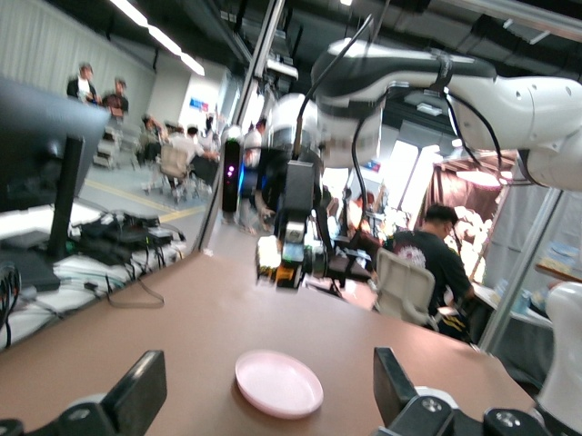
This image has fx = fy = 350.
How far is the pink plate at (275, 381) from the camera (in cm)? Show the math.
True size: about 18.5 cm
Opposite edges: (235, 363), (319, 405)
Apparent size = sqrt((319 - 235)^2 + (405 - 363)^2) = 94 px
Depth = focal length * true size / apparent size = 350 * 18.5 / 94 = 68.9 cm
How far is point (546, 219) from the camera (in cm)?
123.7
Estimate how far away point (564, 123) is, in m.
0.471
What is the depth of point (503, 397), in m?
1.041
